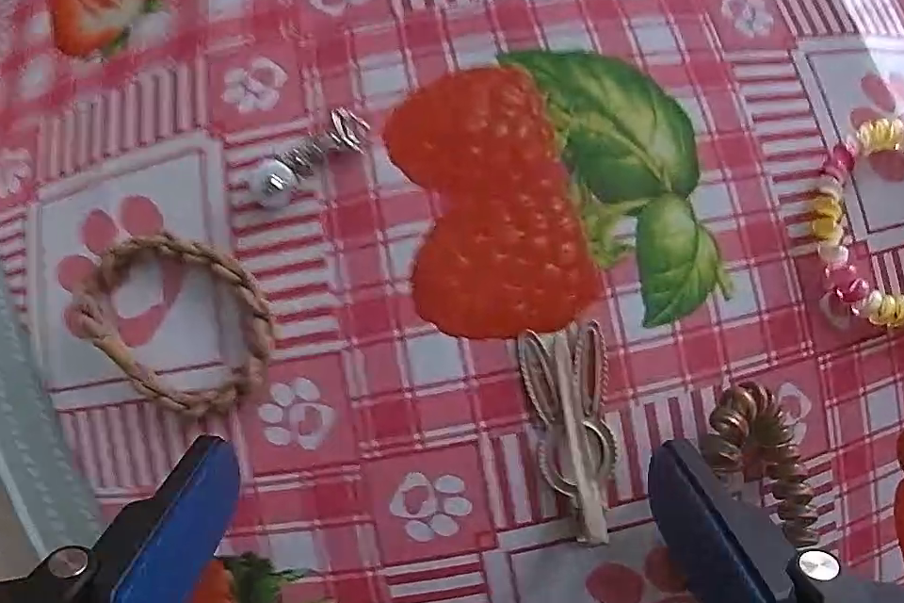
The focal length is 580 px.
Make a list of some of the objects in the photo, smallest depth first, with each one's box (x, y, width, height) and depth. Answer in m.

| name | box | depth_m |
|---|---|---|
| brown spiral hair tie | [702, 382, 118, 166] | 0.128 |
| silver hair clip | [518, 321, 99, 225] | 0.139 |
| silver hair clip | [250, 107, 120, 102] | 0.147 |
| brown braided bracelet | [73, 233, 203, 184] | 0.148 |

